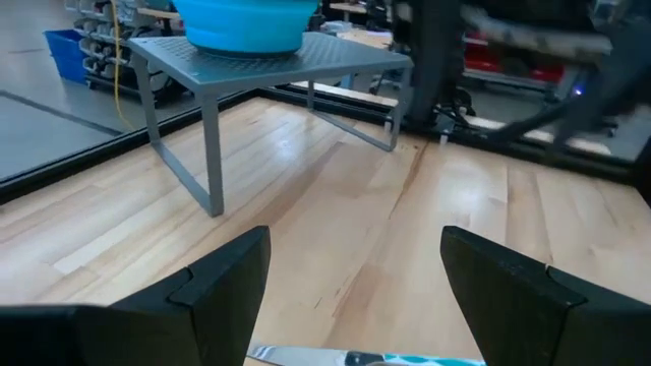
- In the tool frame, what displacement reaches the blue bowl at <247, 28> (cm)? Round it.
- Left: 10 centimetres, up: 9 centimetres, forward: 28 centimetres.
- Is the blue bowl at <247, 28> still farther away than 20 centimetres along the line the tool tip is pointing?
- Yes.
